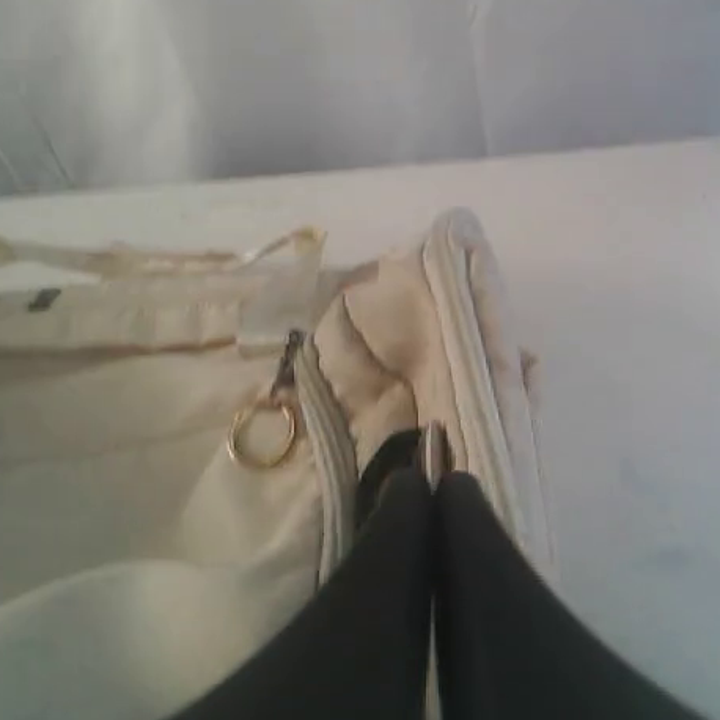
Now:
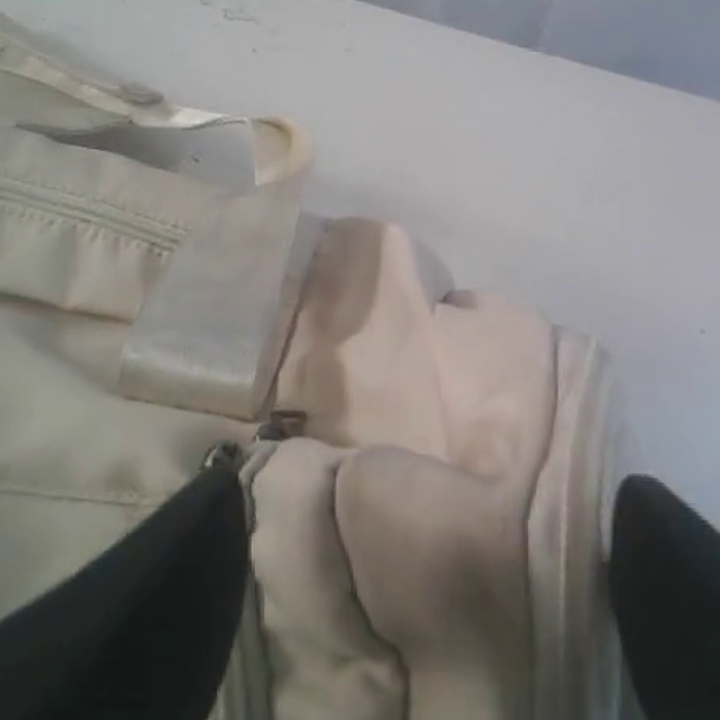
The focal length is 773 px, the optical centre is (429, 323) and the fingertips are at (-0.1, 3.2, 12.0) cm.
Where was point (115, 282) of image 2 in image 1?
[226, 322]
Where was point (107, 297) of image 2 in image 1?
[223, 330]
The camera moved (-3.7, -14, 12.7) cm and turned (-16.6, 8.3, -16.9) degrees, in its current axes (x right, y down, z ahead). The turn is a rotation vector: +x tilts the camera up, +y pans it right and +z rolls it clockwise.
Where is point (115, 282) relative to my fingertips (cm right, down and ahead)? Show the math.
Same point in image 1: (226, 322)
Lens distortion: small
With the camera's turn undone = (226, 322) rotated by (16.6, -8.3, 16.9) degrees = (131, 3)
Disparity in y = 3 - 282 = -279 px
Pixels from centre = 3 - 323 = -320 px
Depth = (focal length · move down - pixels from centre · move ahead) / disparity = (773 · (-14) - (-320) · 12.7) / (-279) = (-10822 - (-4064)) / (-279) = -6758 / (-279) = 24.2 cm
Right of the camera = (x - centre x) · depth / focal length = (115 - 429) · 24.2 / 773 = -9.8 cm
Down from the camera = (y - centre y) · depth / focal length = (282 - 323) · 24.2 / 773 = -1.3 cm
Offset = (right, down, depth) - fingertips = (-9.8, -1.3, 24.2) - (-0.1, 3.2, 12.0) = (-9.7, -4.5, 12.2) cm
Between the fingers? no
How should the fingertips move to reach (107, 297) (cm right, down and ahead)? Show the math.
Same point in image 1: (223, 330)
Lens distortion: small
With the camera's turn undone = (223, 330) rotated by (16.6, -8.3, 16.9) degrees = (126, 11)
Disparity in y = 11 - 297 = -286 px
Pixels from centre = 11 - 323 = -312 px
Depth = (focal length · move down - pixels from centre · move ahead) / disparity = (773 · (-14) - (-312) · 12.7) / (-286) = (-10822 - (-3962.4)) / (-286) = -6859.6 / (-286) = 24.0 cm
Right of the camera = (x - centre x) · depth / focal length = (107 - 429) · 24.0 / 773 = -10.0 cm
Down from the camera = (y - centre y) · depth / focal length = (297 - 323) · 24.0 / 773 = -0.8 cm
Offset = (right, down, depth) - fingertips = (-10.0, -0.8, 24.0) - (-0.1, 3.2, 12.0) = (-9.9, -4.0, 12.0) cm
Between the fingers? no
